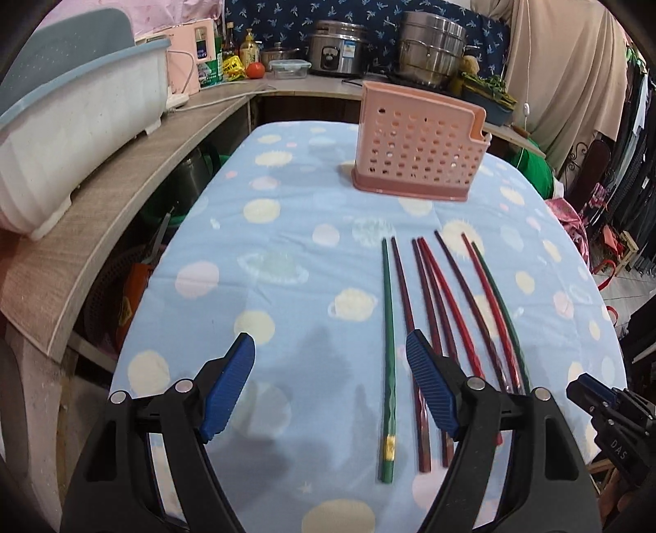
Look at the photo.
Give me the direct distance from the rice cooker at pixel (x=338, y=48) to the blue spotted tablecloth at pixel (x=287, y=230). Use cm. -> approx. 89.3 centimeters
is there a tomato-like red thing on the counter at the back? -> yes, there's a small round red one near the clear container.
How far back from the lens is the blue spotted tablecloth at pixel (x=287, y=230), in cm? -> approx. 27.8 centimeters
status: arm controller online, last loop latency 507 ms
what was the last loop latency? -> 507 ms
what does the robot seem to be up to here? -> it looks like it's about to pick up the chopsticks, maybe to put them in the pink basket.
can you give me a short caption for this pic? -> robot grippers reach over chopsticks and a pink basket on a spotted tablecloth.
